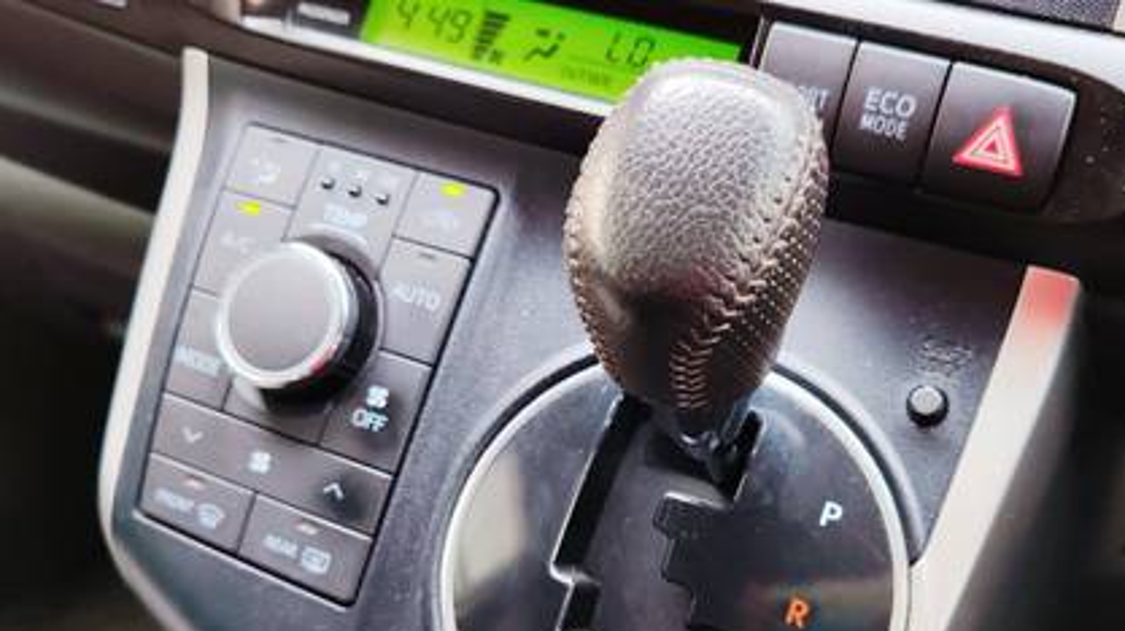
The range from the camera to the silver trim strip at (152, 281) is 0.757 metres.
By my estimate, the climate control panel at (308, 354) is 0.699 metres from the camera.
Relative to the camera, point (190, 446) sits at a depth of 0.736 metres.
The z-distance from the camera to the small round knob at (295, 319) is 0.704 metres.
Comparing how far the control button row at (929, 117) and the gear shift lever at (697, 241) are from the camera, the nearer is the gear shift lever.
The distance of the silver trim strip at (152, 281) from the climate control panel at (308, 354) is about 0.087 metres.
